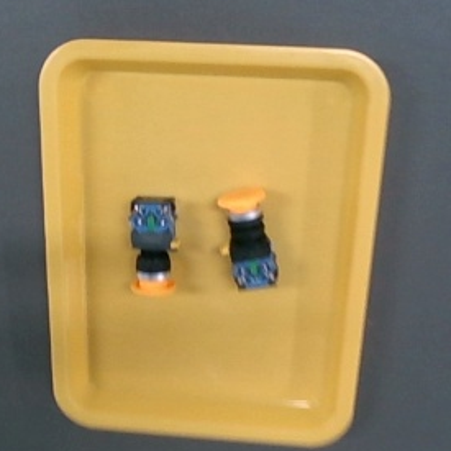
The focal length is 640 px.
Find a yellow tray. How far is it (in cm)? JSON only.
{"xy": [186, 122], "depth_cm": 51.4}
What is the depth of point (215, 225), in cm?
53.8
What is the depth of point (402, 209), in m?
0.518
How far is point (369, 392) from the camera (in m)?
0.570
